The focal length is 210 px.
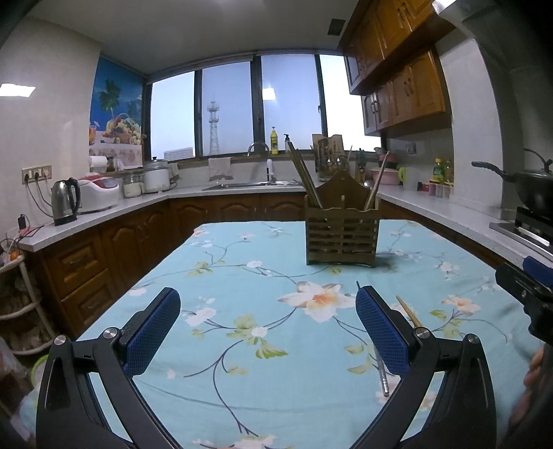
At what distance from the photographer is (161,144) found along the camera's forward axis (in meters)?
2.080

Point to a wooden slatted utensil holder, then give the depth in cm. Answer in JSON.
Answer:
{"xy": [341, 238], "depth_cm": 38.8}

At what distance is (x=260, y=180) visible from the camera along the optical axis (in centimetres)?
192.6

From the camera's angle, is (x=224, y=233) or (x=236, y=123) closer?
(x=224, y=233)

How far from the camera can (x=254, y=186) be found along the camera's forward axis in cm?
163.0

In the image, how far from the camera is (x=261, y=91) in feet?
6.148

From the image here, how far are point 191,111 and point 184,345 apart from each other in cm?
234.9

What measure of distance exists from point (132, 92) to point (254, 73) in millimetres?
1361

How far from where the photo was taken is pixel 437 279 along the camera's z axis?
293mm

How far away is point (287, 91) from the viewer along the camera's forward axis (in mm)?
1863

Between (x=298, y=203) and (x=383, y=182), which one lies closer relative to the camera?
(x=298, y=203)

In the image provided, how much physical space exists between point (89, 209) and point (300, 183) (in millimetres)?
1493

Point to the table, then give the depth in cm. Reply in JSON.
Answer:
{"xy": [242, 345], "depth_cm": 21.7}

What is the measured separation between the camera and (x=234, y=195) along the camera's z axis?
1434 mm

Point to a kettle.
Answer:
(66,204)

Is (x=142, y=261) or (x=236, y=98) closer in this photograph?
(x=142, y=261)

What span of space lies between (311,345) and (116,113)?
7.674 ft

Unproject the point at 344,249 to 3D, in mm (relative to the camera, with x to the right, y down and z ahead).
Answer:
(151, 43, 392)

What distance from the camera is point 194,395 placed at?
14.5 cm

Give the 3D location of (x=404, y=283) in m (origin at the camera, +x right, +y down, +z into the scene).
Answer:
(0.241, 0.098, 0.307)
